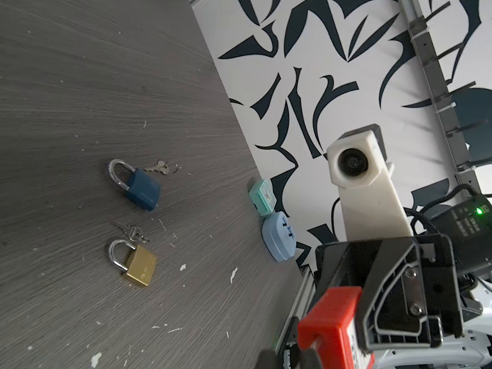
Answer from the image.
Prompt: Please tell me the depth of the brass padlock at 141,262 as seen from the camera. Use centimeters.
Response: 29.5

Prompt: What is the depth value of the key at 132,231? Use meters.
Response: 0.306

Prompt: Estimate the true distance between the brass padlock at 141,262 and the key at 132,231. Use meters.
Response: 0.036

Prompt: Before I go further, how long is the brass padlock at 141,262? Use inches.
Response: 2.0

